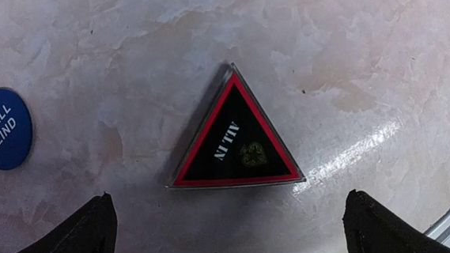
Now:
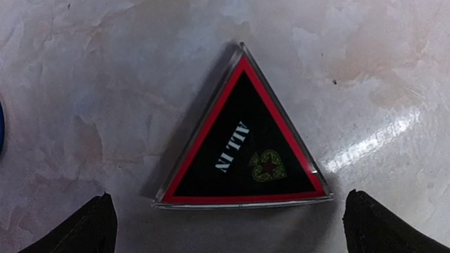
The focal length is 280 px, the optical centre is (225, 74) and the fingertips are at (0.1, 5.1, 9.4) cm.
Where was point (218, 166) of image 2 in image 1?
[216, 156]
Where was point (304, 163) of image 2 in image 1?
[281, 153]
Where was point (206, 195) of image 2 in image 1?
[207, 178]
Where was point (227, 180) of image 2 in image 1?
[223, 166]
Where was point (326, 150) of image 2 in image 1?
[298, 144]
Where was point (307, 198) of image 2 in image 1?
[285, 180]
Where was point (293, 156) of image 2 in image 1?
[272, 148]
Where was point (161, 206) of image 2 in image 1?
[172, 190]
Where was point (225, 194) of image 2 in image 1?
[222, 176]
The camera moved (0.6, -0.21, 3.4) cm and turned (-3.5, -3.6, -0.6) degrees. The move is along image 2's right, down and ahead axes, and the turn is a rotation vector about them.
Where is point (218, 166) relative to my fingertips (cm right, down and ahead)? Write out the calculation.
In image 1: (216, 156)
Lens distortion: small
With the camera's turn undone = (216, 156) rotated by (3.5, 3.6, 0.6) degrees = (233, 138)
Shift in y = 138 - 166 = -28 px
Pixels from centre = 138 - 74 = 64 px
Depth = (focal length * move down - pixels from centre * move ahead) / shift = (280 * (-0.21) - 64 * 3.4) / (-28) = (-58.8 - 217.6) / (-28) = -276.4 / (-28) = 9.9 cm
Right of the camera: about -0.3 cm
Down from the camera: about 3.4 cm
From the fingertips = (right, down, depth) - fingertips = (-0.3, 3.4, 9.9) - (0.1, 5.1, 9.4) = (-0.4, -1.7, 0.5) cm
Between the fingers? maybe
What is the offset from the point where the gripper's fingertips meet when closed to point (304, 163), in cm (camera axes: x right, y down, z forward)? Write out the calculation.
In image 1: (281, 153)
Lens distortion: small
With the camera's turn undone = (281, 153) rotated by (3.5, 3.6, 0.6) degrees = (298, 136)
Shift in y = 136 - 163 = -27 px
Pixels from centre = 136 - 74 = 62 px
Depth = (focal length * move down - pixels from centre * move ahead) / shift = (280 * (-0.21) - 62 * 3.4) / (-27) = (-58.8 - 210.8) / (-27) = -269.6 / (-27) = 10.0 cm
Right of the camera: about 3.0 cm
Down from the camera: about 3.4 cm
From the fingertips = (right, down, depth) - fingertips = (3.0, 3.4, 10.0) - (0.1, 5.1, 9.4) = (2.9, -1.7, 0.6) cm
Between the fingers? maybe
